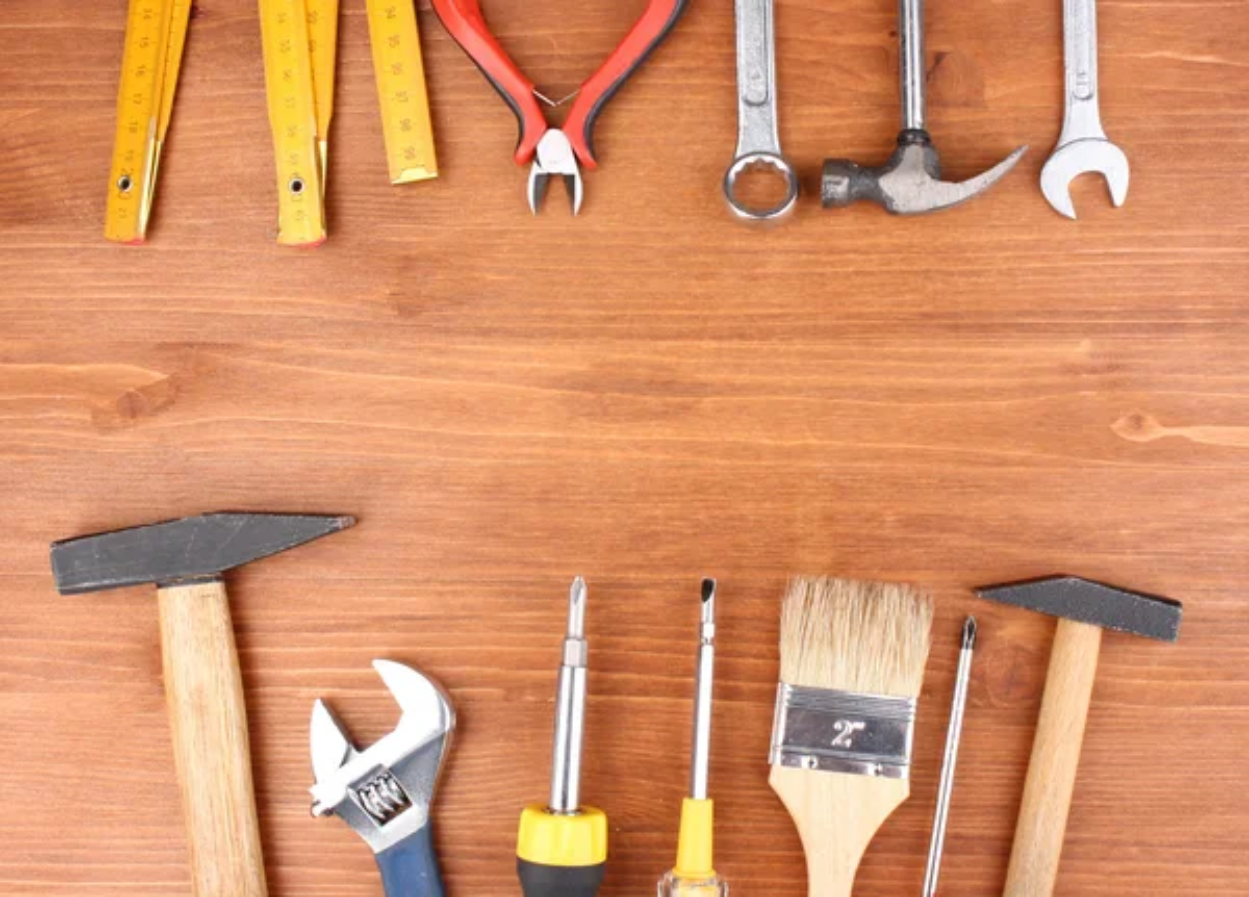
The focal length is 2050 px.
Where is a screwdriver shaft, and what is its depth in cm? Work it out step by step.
Location: (571, 708)
Edge pixels: (563, 812), (579, 577)
Size in the image = sqrt((579 - 563)**2 + (812 - 577)**2) = 236 px
True size ~ 8.5 cm
Distance from the camera = focal length * true size / size in the image = 2050 * 8.5 / 236 = 73.8 cm
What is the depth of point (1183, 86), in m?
0.771
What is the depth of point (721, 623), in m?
0.770
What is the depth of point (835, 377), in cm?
77.1
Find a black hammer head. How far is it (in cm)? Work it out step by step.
Location: (182, 548)
Edge pixels: (53, 571), (354, 521)
Size in the image = sqrt((354 - 53)**2 + (571 - 521)**2) = 305 px
True size ~ 11.4 cm
Distance from the camera = focal length * true size / size in the image = 2050 * 11.4 / 305 = 76.6 cm
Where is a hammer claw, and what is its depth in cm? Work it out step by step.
Location: (906, 180)
Edge pixels: (823, 184), (1014, 165)
Size in the image = sqrt((1014 - 823)**2 + (184 - 165)**2) = 192 px
True size ~ 7.1 cm
Distance from the camera = focal length * true size / size in the image = 2050 * 7.1 / 192 = 75.8 cm
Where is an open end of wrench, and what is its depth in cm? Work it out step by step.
Location: (1083, 165)
Edge pixels: (1041, 184), (1127, 159)
Size in the image = sqrt((1127 - 1041)**2 + (184 - 159)**2) = 90 px
True size ~ 3.3 cm
Distance from the camera = focal length * true size / size in the image = 2050 * 3.3 / 90 = 75.2 cm
